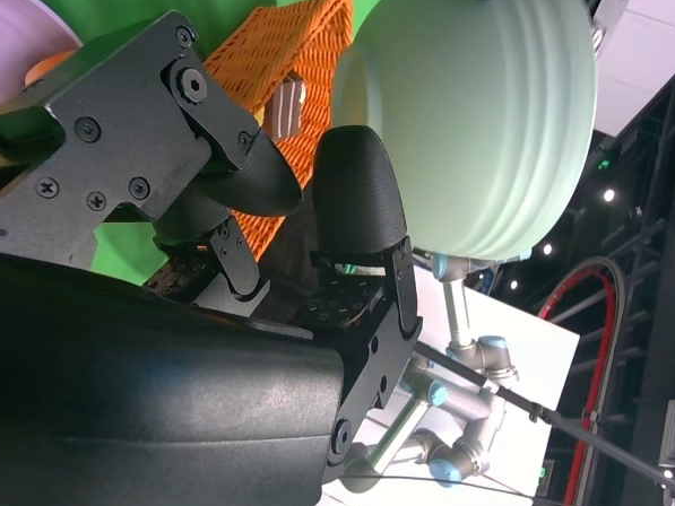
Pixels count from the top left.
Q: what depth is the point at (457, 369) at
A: The point at (457, 369) lies at roughly 36.8 inches from the camera.
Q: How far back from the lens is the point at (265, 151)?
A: Relative to the camera, the point at (265, 151) sits at a depth of 3.9 inches.
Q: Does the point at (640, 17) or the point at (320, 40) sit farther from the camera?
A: In terms of distance to the camera, between the point at (640, 17) and the point at (320, 40) the larger belongs to the point at (640, 17).
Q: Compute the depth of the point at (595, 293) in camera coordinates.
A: In this image, the depth of the point at (595, 293) is roughly 188.9 inches.
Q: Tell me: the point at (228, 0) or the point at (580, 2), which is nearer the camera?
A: For the point at (228, 0) versus the point at (580, 2), closer to the camera is the point at (580, 2).
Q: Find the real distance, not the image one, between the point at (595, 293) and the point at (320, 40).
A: From the point at (595, 293) to the point at (320, 40) it is 206.3 inches.
